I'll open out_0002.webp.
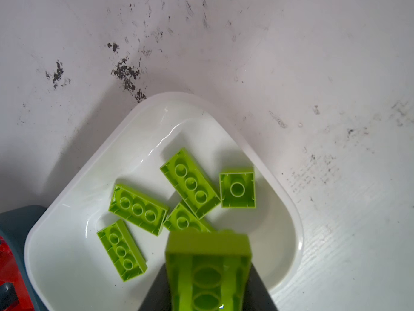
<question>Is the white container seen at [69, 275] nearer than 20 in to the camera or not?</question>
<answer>Yes.</answer>
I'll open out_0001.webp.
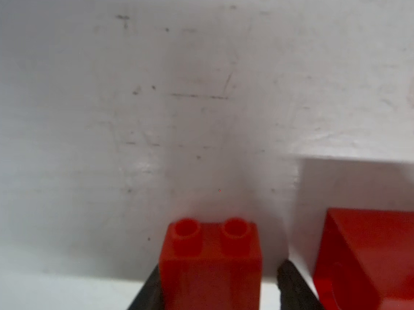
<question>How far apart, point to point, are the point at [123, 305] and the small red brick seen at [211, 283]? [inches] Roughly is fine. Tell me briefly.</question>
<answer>They're about 2 in apart.</answer>
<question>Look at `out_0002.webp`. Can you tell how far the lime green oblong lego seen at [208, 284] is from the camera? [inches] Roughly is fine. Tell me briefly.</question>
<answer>It's about 3 in away.</answer>
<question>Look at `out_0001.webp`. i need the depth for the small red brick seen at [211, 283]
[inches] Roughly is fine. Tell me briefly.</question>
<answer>3 in.</answer>
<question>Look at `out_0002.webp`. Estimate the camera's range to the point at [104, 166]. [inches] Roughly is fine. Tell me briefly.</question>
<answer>Maybe 7 in.</answer>
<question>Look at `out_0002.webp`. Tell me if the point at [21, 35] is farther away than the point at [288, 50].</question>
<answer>Yes.</answer>
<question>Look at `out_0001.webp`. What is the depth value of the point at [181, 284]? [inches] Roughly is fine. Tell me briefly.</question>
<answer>About 3 in from the camera.</answer>
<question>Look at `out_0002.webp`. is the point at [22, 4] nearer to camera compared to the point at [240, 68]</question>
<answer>No.</answer>
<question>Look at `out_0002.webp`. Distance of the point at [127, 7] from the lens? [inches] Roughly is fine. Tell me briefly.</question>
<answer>8 in from the camera.</answer>
